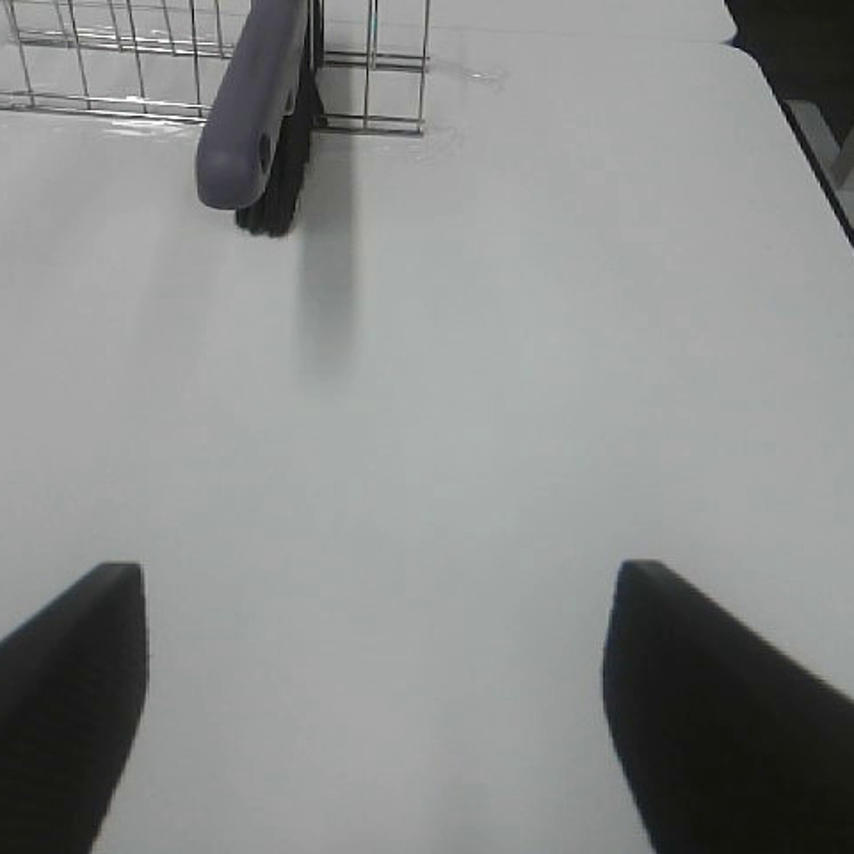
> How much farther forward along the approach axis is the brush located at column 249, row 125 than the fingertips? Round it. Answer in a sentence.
In the gripper's forward direction, the gap from the tips to the brush located at column 249, row 125 measures 28 cm.
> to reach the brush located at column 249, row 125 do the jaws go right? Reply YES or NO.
NO
